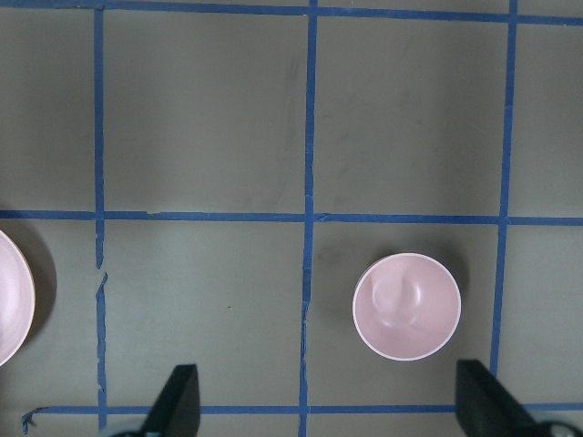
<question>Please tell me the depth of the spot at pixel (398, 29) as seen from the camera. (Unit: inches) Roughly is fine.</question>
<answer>Roughly 19 inches.</answer>
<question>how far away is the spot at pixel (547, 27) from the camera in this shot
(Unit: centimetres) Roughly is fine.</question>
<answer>About 49 centimetres from the camera.</answer>
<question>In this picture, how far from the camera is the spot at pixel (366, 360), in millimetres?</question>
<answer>The spot at pixel (366, 360) sits about 518 millimetres away.</answer>
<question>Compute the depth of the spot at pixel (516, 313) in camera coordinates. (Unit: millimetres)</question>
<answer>That's 520 millimetres.</answer>
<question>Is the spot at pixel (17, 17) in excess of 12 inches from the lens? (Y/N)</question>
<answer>Y.</answer>
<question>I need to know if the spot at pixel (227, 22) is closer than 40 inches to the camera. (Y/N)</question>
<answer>Y.</answer>
